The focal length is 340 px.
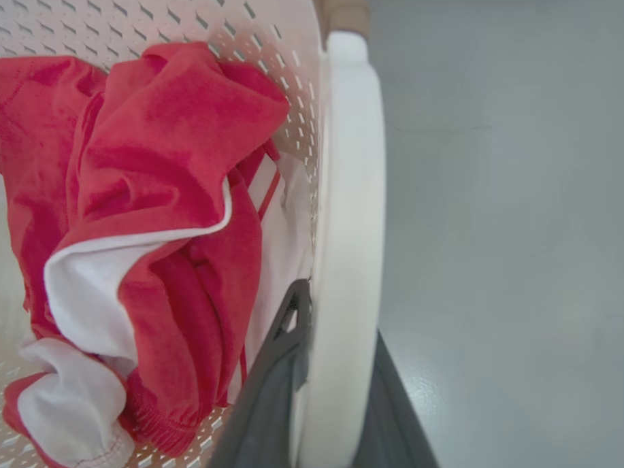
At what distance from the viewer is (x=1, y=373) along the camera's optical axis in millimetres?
213

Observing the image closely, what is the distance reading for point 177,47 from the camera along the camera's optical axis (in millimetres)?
144

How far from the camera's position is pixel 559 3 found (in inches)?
8.45

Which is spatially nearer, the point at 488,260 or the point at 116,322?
the point at 116,322

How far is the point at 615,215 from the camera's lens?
204 millimetres

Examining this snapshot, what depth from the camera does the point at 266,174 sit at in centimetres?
17.1

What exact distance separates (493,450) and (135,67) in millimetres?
294

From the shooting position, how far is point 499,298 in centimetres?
21.2

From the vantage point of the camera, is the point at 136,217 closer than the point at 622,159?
Yes

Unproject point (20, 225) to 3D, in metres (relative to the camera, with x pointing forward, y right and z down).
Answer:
(0.206, -0.179, -0.005)

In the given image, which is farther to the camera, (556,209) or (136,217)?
(556,209)

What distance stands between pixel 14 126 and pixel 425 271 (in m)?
0.277

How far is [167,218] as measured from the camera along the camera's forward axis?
0.130 meters

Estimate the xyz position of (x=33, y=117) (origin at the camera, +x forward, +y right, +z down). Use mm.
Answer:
(209, -171, -72)

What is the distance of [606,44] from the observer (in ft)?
0.685

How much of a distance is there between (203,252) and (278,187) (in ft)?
0.163

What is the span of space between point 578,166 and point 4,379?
394 millimetres

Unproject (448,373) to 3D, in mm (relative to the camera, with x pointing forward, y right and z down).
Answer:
(214, 90, 92)

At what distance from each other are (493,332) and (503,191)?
0.091m

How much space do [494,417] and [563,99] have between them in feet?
0.688

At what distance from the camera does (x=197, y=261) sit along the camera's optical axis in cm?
16.1
